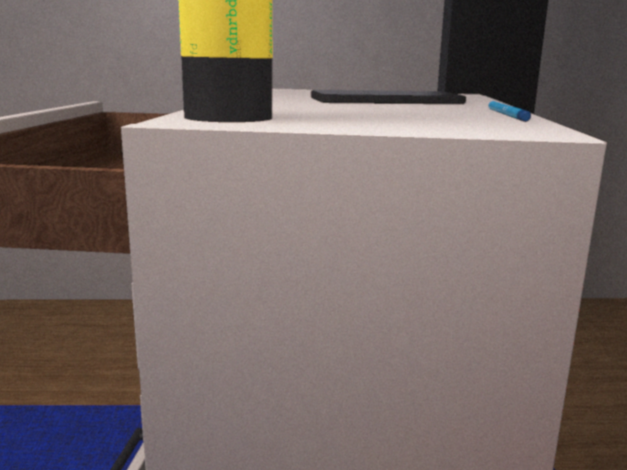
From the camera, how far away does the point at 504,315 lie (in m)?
0.369

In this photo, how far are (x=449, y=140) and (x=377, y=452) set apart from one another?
20.8 centimetres

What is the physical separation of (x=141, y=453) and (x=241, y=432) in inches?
11.48

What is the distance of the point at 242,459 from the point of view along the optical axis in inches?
16.34

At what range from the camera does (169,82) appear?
265.4 cm

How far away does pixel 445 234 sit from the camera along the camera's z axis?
35.8cm

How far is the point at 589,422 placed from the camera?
6.544 feet

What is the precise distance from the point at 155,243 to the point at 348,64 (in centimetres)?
242.3

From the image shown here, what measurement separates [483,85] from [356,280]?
1.660 meters

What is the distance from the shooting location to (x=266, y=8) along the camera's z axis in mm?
394

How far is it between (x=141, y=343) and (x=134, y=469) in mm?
290

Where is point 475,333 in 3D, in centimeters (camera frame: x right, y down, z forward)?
(9.9, 6.0, 37.4)

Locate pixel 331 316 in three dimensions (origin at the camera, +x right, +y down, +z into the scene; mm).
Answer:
(11, 50, 379)

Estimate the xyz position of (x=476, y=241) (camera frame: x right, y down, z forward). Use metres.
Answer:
(0.095, 0.004, 0.357)

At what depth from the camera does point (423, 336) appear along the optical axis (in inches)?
14.85

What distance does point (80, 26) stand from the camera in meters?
2.574

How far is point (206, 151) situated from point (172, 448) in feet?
0.675

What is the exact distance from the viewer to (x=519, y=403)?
38.4 centimetres
